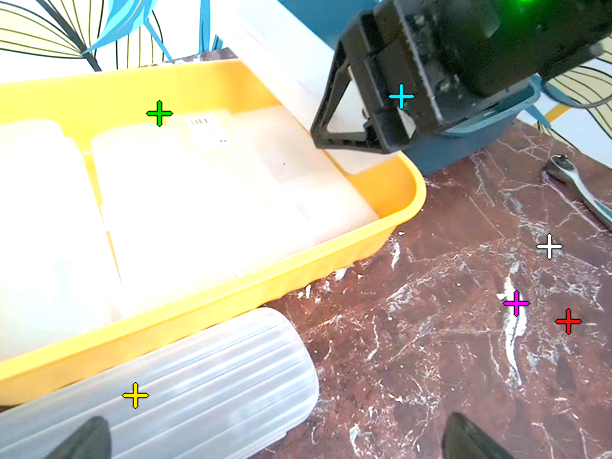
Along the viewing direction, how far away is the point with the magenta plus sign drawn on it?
32.2 cm.
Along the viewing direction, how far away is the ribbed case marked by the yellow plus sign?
18.9 cm.
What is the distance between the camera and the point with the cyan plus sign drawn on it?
17.9 cm.
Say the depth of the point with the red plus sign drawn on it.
32.2 cm.
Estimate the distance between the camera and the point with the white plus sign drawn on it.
38.5 cm.
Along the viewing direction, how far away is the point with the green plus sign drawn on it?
33.7 cm.
